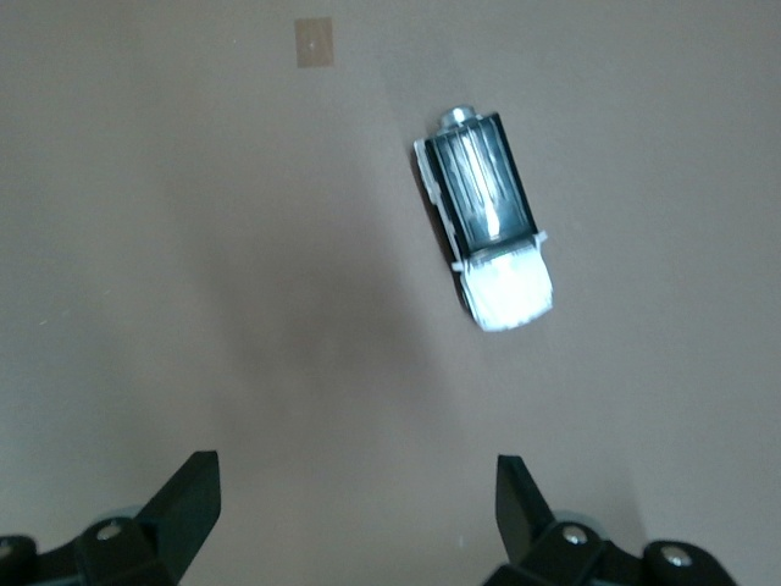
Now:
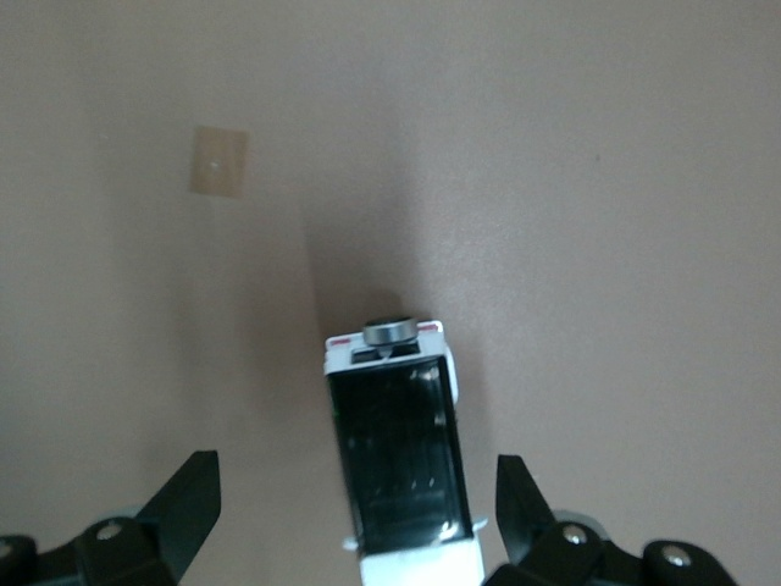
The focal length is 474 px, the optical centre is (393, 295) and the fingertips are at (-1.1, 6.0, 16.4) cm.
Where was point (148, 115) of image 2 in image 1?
[260, 19]
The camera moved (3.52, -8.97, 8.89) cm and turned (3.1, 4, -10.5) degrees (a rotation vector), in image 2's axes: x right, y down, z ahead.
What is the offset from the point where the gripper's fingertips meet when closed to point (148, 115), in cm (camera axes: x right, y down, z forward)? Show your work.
In image 1: (260, 19)
Lens distortion: small
Corrected for the turn = (260, 19) rotated by (-3.1, -4, 10.5) degrees = (279, 26)
Parallax in x = 279 - 148 = 131 px
Pixels from centre = 279 - 393 = -114 px
Depth = (focal length × move right - pixels from centre × move ahead) / parallax = (474 × 3.52 - (-114) × 8.89) / 131 = (1668.48 - (-1013.46)) / 131 = 2681.94 / 131 = 20.5 cm
Right of the camera ≈ -10.7 cm
Down from the camera ≈ -7.9 cm
Offset = (right, down, depth) - fingertips = (-10.7, -7.9, 20.5) - (-1.1, 6.0, 16.4) = (-9.6, -13.9, 4.1) cm
If I closed now, would that point be between the fingertips? no
